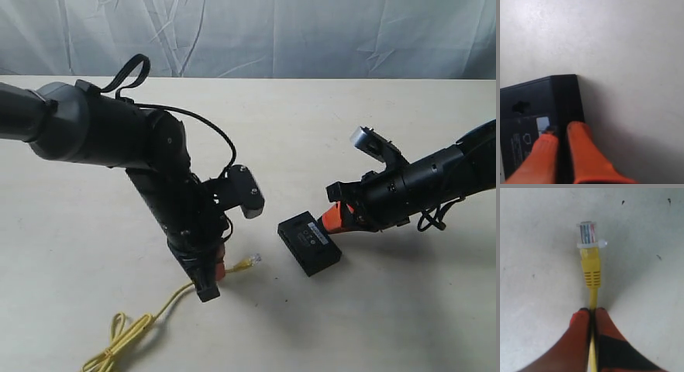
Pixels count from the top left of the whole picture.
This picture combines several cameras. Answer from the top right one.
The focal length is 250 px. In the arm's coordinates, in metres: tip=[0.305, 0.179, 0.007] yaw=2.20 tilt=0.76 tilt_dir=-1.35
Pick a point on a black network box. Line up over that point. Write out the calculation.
Black network box: pixel (519, 119)
Where the gripper would land: (591, 136)
Error right in the image: about -0.026 m
Error up in the image: about 0.010 m
Image right, in the arm's axes = (cos(yaw), sin(yaw)) = (cos(2.20), sin(2.20)) = (-0.589, 0.808)
Image up, in the arm's axes = (-sin(yaw), cos(yaw)) = (-0.808, -0.589)
Move = error right * image right + error up * image up = -0.026 * (-0.589, 0.808) + 0.010 * (-0.808, -0.589) = (0.007, -0.027) m
Target = tip + move = (0.305, 0.179) + (0.007, -0.027) = (0.312, 0.152) m
Distance to move = sqrt(0.007^2 + (-0.027)^2) = 0.028 m
Lined up before the move (within 0.02 m)? 0.028 >= 0.02, so no
